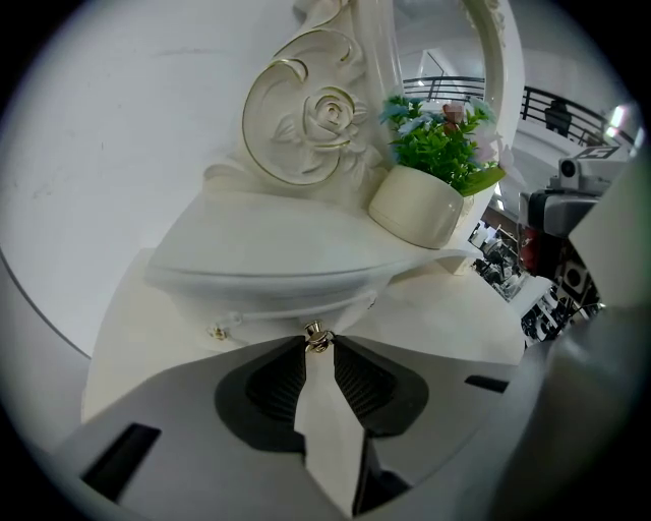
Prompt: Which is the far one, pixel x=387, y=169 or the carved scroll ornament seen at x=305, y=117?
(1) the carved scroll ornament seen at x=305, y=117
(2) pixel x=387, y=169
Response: 2

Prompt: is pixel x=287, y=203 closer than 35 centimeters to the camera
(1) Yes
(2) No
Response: 1

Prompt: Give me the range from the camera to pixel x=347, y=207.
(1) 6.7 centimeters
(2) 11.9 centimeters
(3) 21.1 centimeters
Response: 3

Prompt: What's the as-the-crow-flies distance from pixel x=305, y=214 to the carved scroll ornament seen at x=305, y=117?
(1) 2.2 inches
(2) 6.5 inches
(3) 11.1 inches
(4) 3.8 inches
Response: 4

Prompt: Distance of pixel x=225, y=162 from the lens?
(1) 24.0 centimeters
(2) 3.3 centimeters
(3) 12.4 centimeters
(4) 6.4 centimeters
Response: 3

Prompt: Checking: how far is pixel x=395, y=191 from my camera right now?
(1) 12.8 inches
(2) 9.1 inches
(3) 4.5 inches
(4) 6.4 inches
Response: 4

